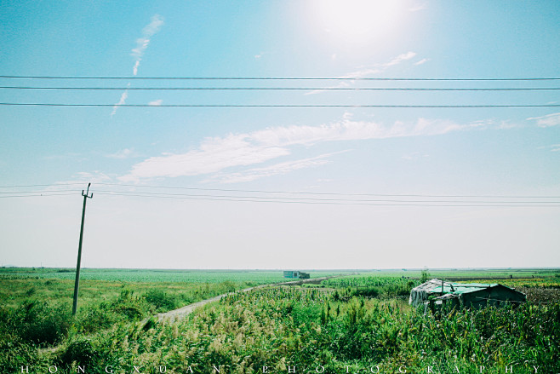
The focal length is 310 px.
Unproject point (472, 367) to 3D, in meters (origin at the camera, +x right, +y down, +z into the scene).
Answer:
(4.71, 4.41, 7.49)

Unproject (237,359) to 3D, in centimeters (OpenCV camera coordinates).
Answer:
(-111, 454, 809)

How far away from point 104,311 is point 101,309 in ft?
2.29

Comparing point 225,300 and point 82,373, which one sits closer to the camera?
point 82,373

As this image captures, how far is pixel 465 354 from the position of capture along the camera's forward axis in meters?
8.44

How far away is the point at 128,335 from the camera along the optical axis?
377 inches

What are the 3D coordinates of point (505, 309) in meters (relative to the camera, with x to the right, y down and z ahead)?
(8.32, 4.53, 11.32)

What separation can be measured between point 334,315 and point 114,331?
8244 mm

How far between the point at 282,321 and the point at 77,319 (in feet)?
35.9

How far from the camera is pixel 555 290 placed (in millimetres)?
41562

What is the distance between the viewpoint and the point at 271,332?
9742 mm

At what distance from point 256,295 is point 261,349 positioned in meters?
27.7

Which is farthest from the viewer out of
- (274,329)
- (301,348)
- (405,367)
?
(274,329)

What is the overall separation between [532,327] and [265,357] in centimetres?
861

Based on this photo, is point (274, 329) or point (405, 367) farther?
point (274, 329)

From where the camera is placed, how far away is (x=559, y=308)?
10055 millimetres

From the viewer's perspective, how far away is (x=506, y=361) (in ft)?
25.7

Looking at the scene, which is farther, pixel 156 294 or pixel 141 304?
pixel 156 294

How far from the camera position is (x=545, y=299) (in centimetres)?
2994

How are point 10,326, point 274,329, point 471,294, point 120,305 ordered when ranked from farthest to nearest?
point 120,305 > point 471,294 > point 10,326 > point 274,329

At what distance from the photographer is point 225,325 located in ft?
36.7

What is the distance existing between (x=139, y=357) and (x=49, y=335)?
9.20 meters

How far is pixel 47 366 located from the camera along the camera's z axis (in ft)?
28.4
